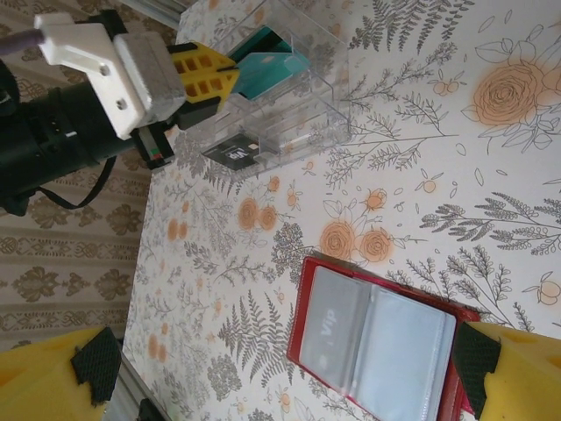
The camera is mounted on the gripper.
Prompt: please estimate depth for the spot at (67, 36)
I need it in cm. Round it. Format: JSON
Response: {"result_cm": 17}

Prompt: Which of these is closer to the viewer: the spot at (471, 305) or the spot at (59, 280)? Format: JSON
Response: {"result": "spot at (471, 305)"}

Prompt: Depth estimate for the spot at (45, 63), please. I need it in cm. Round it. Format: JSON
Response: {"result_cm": 62}

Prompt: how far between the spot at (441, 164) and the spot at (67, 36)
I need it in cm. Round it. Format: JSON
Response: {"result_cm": 25}

